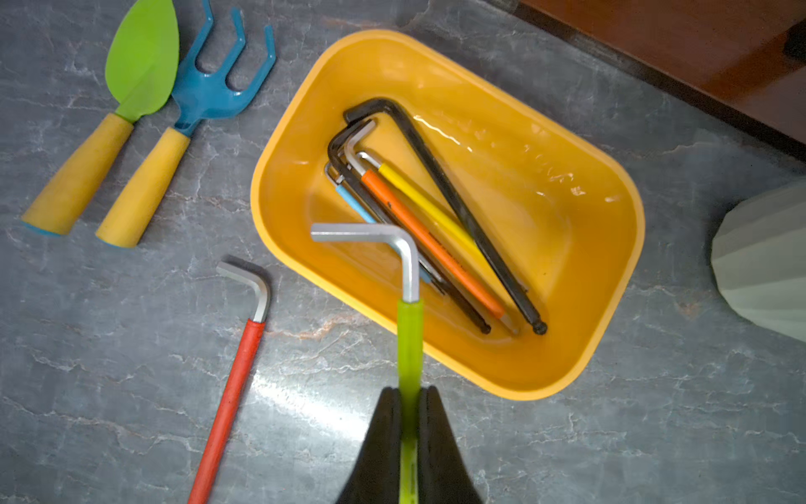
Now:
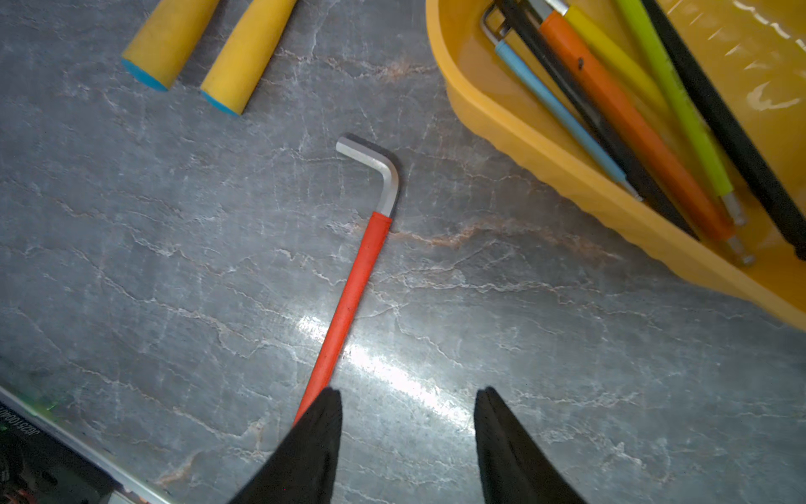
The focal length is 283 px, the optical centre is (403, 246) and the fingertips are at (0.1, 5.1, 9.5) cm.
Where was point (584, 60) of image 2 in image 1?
[391, 203]
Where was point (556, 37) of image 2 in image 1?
[372, 187]
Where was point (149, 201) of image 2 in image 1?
[50, 323]
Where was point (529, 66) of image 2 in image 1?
[359, 202]
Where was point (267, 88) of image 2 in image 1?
[159, 222]
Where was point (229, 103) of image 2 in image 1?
[122, 242]
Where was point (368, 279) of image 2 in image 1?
[248, 373]
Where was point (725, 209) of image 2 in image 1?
[494, 297]
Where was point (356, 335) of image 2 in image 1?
[242, 421]
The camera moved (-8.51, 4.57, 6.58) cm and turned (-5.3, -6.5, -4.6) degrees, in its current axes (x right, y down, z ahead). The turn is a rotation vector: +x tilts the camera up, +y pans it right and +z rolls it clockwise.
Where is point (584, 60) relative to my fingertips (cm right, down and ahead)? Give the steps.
Same point in image 1: (391, 203)
Lens distortion: small
Without the rotation = (391, 203) rotated by (5.3, 6.5, 4.6) degrees = (428, 176)
Disparity in x = 428 - 584 = -156 px
Pixels from centre = 428 - 403 = 25 px
Depth = (focal length * move right - pixels from centre * move ahead) / disparity = (283 * (-8.51) - 25 * 6.58) / (-156) = (-2408.33 - 164.5) / (-156) = -2572.83 / (-156) = 16.5 cm
Right of the camera ≈ 10.6 cm
Down from the camera ≈ -10.1 cm
From the fingertips = (right, down, depth) - fingertips = (10.6, -10.1, 16.5) - (0.1, 5.1, 9.5) = (10.5, -15.2, 7.0) cm
Would closing now pinch that exact spot? no
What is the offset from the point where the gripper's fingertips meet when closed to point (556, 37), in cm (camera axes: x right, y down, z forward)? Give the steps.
Same point in image 1: (372, 187)
Lens distortion: small
Without the rotation = (372, 187) rotated by (5.3, 6.5, 4.6) degrees = (410, 158)
Disparity in x = 410 - 556 = -146 px
Pixels from centre = 410 - 403 = 7 px
Depth = (focal length * move right - pixels from centre * move ahead) / disparity = (283 * (-8.51) - 7 * 6.58) / (-146) = (-2408.33 - 46.06) / (-146) = -2454.39 / (-146) = 16.8 cm
Right of the camera ≈ 9.1 cm
Down from the camera ≈ -11.6 cm
From the fingertips = (right, down, depth) - fingertips = (9.1, -11.6, 16.8) - (0.1, 5.1, 9.5) = (9.0, -16.7, 7.3) cm
Would closing now pinch that exact spot? no
